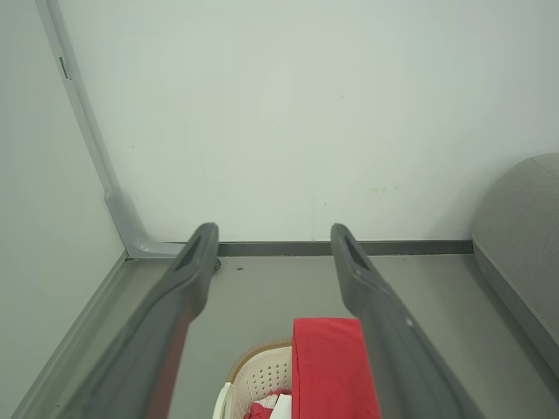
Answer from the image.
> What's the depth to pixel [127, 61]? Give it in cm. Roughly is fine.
51
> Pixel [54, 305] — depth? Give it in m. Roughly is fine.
0.46
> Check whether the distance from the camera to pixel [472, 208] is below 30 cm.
No.
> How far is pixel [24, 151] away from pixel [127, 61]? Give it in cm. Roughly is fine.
24
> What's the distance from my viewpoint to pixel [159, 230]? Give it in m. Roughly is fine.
0.72
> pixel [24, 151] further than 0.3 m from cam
Yes.
